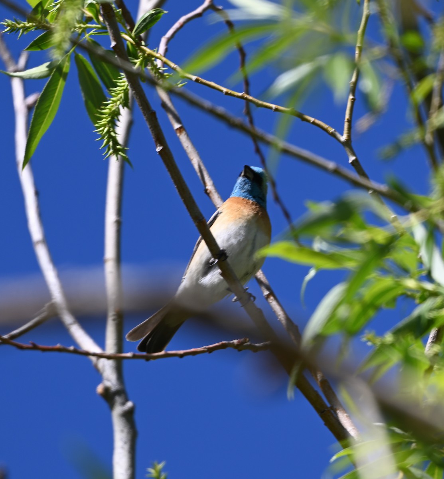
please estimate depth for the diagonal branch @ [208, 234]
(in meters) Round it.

0.60

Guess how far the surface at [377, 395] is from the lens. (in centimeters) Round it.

38

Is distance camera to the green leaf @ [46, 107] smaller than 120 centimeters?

Yes

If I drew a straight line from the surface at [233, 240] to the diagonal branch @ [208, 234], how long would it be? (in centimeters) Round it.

26

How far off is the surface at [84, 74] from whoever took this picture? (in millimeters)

676

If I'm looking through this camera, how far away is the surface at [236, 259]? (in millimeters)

852

